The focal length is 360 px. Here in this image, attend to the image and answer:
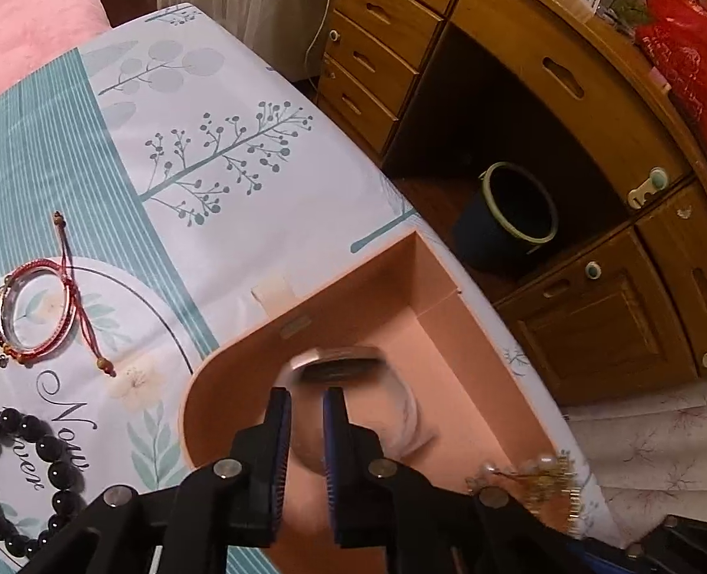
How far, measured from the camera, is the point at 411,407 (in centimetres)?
17.5

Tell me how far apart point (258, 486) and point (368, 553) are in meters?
0.125

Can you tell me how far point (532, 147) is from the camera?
2.844ft

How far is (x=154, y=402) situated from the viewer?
0.507 ft

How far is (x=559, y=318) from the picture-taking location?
737mm

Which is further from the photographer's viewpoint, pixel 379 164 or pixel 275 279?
pixel 379 164

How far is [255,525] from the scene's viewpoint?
6.1 cm

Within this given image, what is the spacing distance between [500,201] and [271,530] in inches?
40.67

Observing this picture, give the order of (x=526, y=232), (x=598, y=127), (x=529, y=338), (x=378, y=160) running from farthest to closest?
(x=378, y=160) > (x=526, y=232) > (x=529, y=338) > (x=598, y=127)

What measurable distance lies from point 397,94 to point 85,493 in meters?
0.927

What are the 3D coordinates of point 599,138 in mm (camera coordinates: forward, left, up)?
(464, -417, 246)

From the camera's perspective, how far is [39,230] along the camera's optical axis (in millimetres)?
166

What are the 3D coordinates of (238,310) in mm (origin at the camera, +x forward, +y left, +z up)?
(181, 59, -12)

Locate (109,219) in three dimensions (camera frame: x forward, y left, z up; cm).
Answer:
(18.0, 14.5, 4.3)

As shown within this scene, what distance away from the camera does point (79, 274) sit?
0.165 metres

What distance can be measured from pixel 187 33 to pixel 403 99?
2.132 feet

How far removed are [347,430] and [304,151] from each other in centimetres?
18.6

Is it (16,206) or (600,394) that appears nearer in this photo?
(16,206)

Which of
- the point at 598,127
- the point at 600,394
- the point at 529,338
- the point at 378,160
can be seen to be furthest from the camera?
the point at 378,160

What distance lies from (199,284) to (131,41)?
0.274m

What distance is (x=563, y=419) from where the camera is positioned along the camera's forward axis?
0.674ft

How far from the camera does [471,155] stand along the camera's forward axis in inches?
45.72

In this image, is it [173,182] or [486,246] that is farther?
[486,246]
